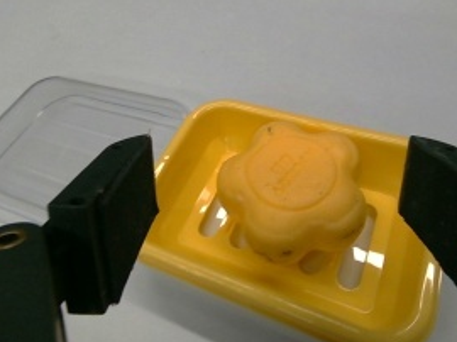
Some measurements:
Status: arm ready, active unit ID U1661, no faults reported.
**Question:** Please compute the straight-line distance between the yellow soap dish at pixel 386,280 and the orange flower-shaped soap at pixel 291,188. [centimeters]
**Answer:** About 5.9 centimeters.

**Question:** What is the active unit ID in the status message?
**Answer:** U1661

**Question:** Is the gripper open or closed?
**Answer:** It is open.

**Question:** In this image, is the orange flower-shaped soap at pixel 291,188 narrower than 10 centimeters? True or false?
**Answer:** true

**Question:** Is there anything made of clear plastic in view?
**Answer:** Yes, there is a clear plastic piece on the left.

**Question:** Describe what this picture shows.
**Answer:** Two black gripper fingers are on either side of an orange flower-shaped object in a yellow slotted dish, with a clear plastic lid or tray nearby on a pale surface.

